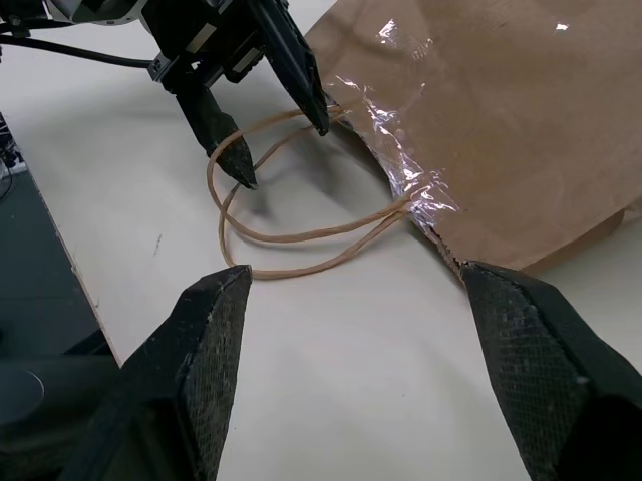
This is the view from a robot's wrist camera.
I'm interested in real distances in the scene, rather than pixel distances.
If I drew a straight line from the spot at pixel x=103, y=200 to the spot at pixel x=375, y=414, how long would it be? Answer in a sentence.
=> The vector from the spot at pixel x=103, y=200 to the spot at pixel x=375, y=414 has a length of 19.9 centimeters.
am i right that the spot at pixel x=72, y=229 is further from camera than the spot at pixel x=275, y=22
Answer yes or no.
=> Yes.
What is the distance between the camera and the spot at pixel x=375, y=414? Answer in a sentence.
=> As far as I can tell, the spot at pixel x=375, y=414 is 14.8 centimeters from the camera.
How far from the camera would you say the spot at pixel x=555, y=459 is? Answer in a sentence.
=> As far as I can tell, the spot at pixel x=555, y=459 is 6.4 centimeters from the camera.
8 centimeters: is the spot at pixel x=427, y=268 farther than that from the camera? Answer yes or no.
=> Yes.
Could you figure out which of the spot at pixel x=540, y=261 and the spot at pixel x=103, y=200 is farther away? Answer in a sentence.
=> Of the pair the spot at pixel x=540, y=261 and the spot at pixel x=103, y=200, the one farther out is the spot at pixel x=103, y=200.
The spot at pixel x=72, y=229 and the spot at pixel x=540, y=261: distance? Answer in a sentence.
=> A straight line from the spot at pixel x=72, y=229 to the spot at pixel x=540, y=261 would be 24.3 centimeters long.
